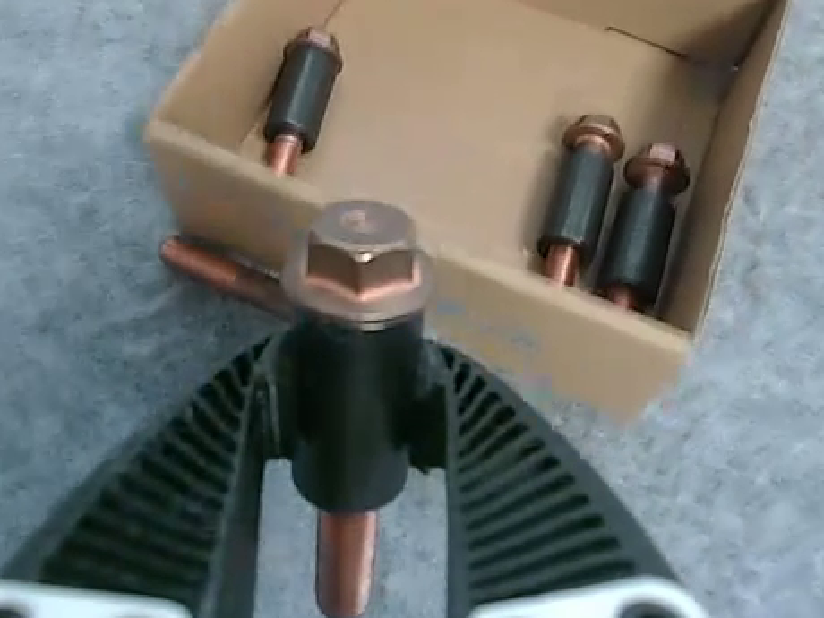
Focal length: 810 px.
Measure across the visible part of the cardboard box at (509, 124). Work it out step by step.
Actual size ~ 15.7 cm
Opposite edges: (213, 26), (731, 199)
Size in pixels = sqrt((731 - 213)**2 + (199 - 26)**2) = 546 px
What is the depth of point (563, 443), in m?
0.10
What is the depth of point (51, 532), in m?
0.08
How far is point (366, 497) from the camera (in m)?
0.12
